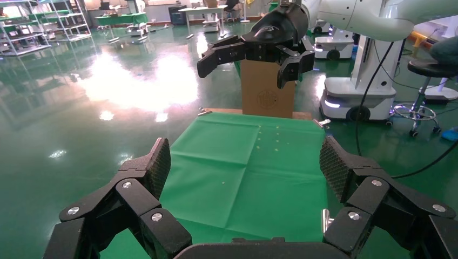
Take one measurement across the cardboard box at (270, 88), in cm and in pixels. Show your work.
Real size: about 38.9 cm
Edge pixels: (241, 86), (294, 91)
Size in the image = sqrt((294 - 241)^2 + (91 - 86)^2) = 53 px
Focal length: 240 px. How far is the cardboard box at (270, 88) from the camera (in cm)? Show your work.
Distance from the camera = focal length * real size / size in the image = 240 * 38.9 / 53 = 176.2 cm
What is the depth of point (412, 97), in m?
2.530
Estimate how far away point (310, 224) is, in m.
0.648
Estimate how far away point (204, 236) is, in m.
0.618
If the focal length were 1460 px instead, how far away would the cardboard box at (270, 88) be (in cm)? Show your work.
Distance from the camera = focal length * real size / size in the image = 1460 * 38.9 / 53 = 1071.6 cm
